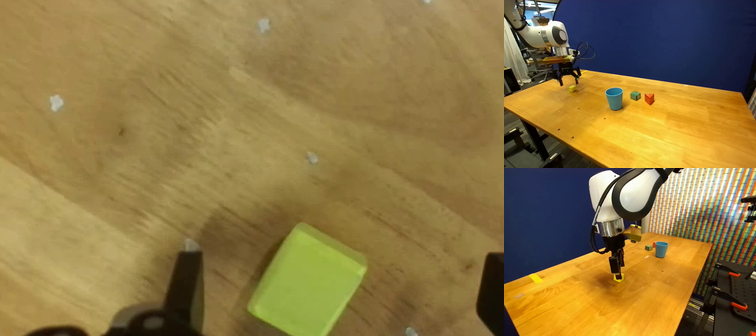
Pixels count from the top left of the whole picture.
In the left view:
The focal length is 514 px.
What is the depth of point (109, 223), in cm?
19.8
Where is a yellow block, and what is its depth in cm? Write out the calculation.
Location: (308, 286)
Edges: (269, 263), (346, 307)
Size in the image = sqrt((346 - 269)^2 + (307 - 263)^2) = 89 px
Actual size: about 3.1 cm
Distance from the camera = focal length * actual size / size in the image = 514 * 3.1 / 89 = 17.9 cm
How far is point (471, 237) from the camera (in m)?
0.20
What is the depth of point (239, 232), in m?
0.20
